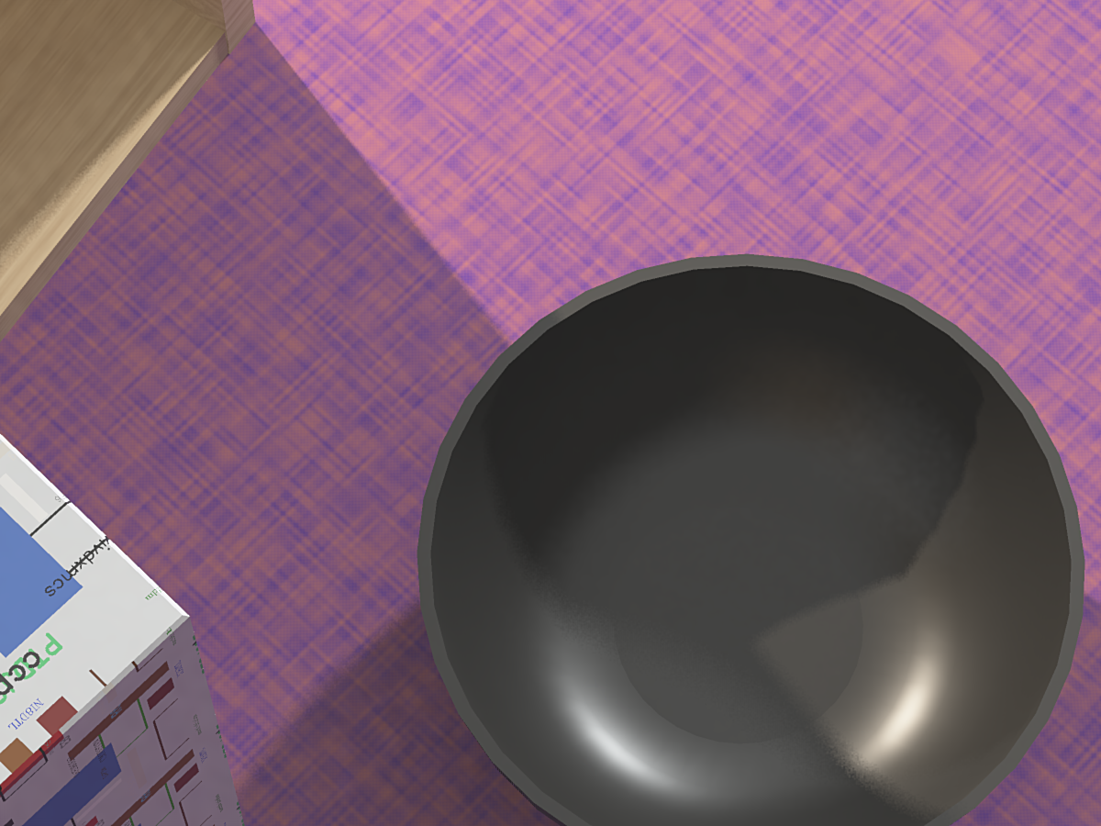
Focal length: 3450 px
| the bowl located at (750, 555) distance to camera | 0.80 meters |
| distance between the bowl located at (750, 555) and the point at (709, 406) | 0.04 meters |
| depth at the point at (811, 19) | 0.86 meters |
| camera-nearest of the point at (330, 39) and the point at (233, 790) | the point at (233, 790) |
